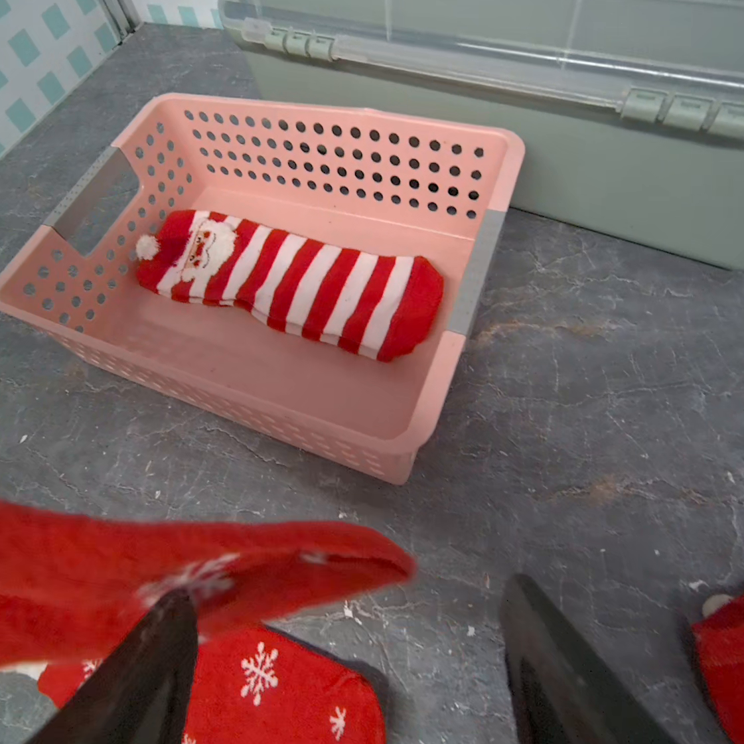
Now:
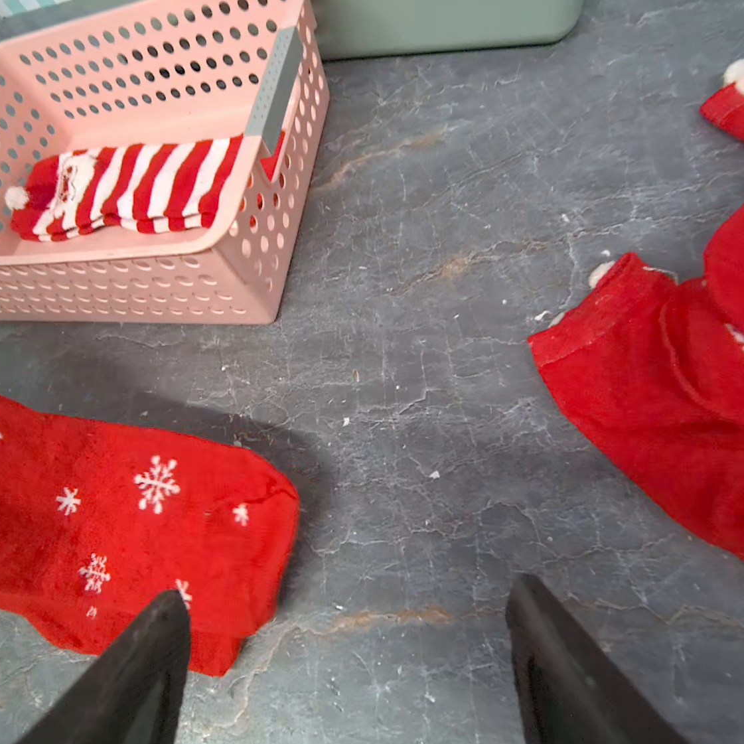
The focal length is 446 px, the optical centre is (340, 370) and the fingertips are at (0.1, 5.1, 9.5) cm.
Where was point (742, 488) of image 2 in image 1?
out of view
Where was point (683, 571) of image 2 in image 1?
out of view
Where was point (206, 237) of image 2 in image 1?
[399, 441]
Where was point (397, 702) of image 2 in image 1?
out of view
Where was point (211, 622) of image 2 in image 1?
out of view
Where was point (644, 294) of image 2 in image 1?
out of view
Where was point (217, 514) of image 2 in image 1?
[315, 719]
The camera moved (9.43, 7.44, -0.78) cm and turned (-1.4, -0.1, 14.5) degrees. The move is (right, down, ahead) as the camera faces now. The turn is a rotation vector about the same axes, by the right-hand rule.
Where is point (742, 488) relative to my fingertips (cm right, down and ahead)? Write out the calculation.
Match in image 1: out of view, so can't triangulate
Estimated depth ≈ 17.4 cm
Right of the camera ≈ 15.7 cm
Down from the camera ≈ 4.3 cm
Offset = (right, down, depth) − fingertips = (15.7, 4.3, 17.4) − (0.1, 5.1, 9.5) = (15.6, -0.8, 7.9) cm
Would the fingertips close on that exact spot? no
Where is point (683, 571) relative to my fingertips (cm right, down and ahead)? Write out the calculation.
Match in image 1: out of view, so can't triangulate
Estimated depth ≈ 17.7 cm
Right of the camera ≈ 13.7 cm
Down from the camera ≈ 7.5 cm
Offset = (right, down, depth) − fingertips = (13.7, 7.5, 17.7) − (0.1, 5.1, 9.5) = (13.6, 2.4, 8.2) cm
Would the fingertips close on that exact spot? no
